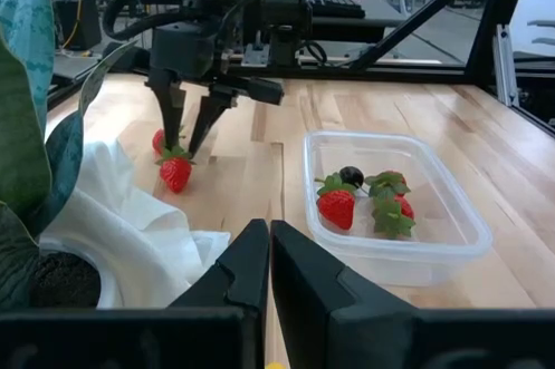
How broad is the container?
Probably around 12.8 cm.
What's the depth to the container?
Close to 26.3 cm.
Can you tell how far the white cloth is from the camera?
That's 19.1 cm.
